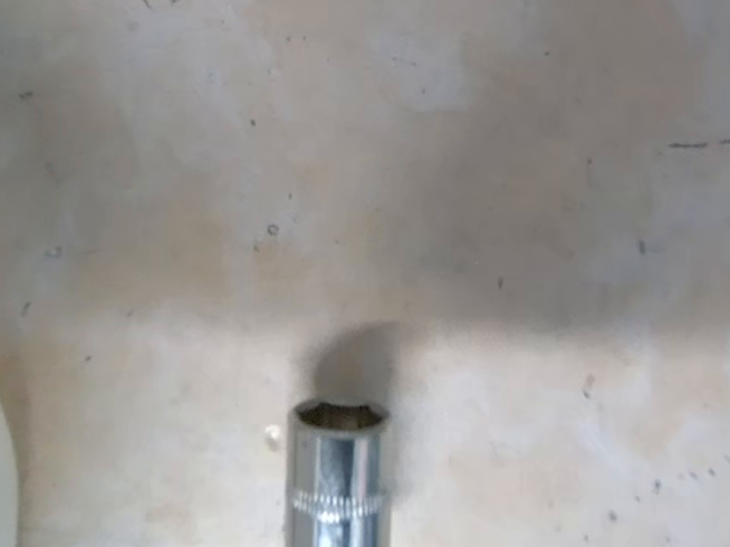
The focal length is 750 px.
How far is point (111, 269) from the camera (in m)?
0.149
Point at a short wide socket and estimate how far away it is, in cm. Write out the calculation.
Location: (333, 435)
Opposite edges: (286, 492), (387, 492)
Size in pixels = 387 - 286 = 101 px
Real size: about 1.8 cm
Depth = focal length * real size / size in pixels = 750 * 1.8 / 101 = 13.4 cm
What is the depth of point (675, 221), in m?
0.145
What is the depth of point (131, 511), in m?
0.151
